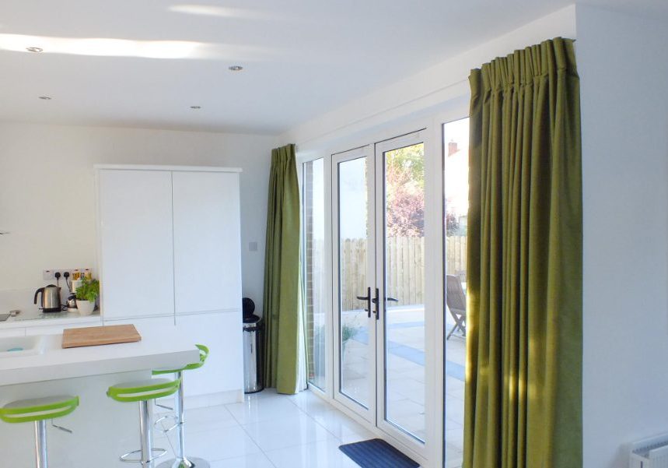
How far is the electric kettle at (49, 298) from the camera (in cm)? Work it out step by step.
Opposite edges: (33, 298), (61, 298)
Physical size ≈ 23.5 cm
Size in the image = 61 − 33 = 28 px
Focal length ≈ 540 px
Distance = focal length × physical size / size in the image = 540 × 23.5 / 28 = 453.2 cm
